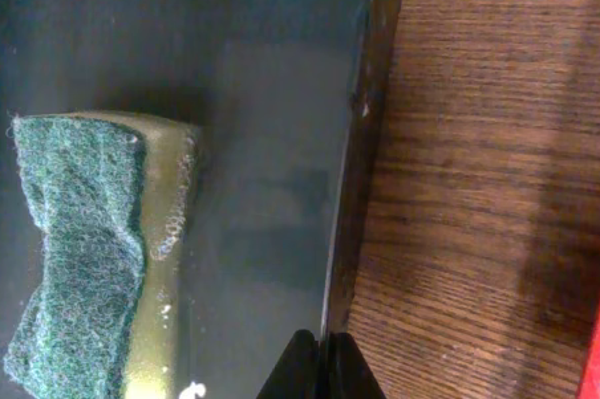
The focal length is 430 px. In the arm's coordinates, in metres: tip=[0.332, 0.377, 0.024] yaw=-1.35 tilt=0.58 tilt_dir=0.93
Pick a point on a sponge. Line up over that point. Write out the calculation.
Sponge: at (105, 162)
Going straight down, the gripper lands at: (364, 317)
Offset right in the image ≈ -0.069 m
Offset up in the image ≈ 0.044 m
Image right, in the arm's axes = (cos(yaw), sin(yaw)) = (cos(-1.35), sin(-1.35)) = (0.219, -0.976)
Image up, in the arm's axes = (-sin(yaw), cos(yaw)) = (0.976, 0.219)
Move = offset right × image right + offset up × image up = -0.069 × (0.219, -0.976) + 0.044 × (0.976, 0.219) = (0.028, 0.077) m
New position = tip + move = (0.332, 0.377) + (0.028, 0.077) = (0.360, 0.454) m
Distance to move = √(0.028² + 0.077²) = 0.082 m
Already lined up (within 0.02 m)? 0.082 ≥ 0.02, so no
